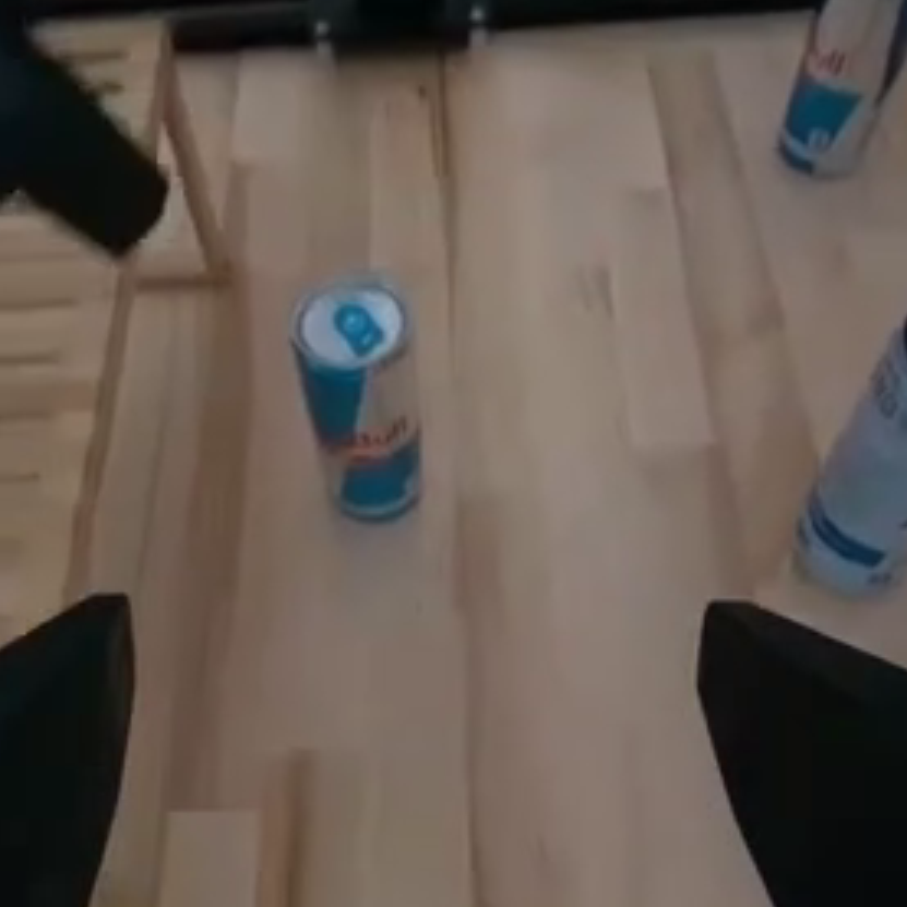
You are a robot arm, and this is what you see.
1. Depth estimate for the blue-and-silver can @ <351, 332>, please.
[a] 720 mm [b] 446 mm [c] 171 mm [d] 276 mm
b
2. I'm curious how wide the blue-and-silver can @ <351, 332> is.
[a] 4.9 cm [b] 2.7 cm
a
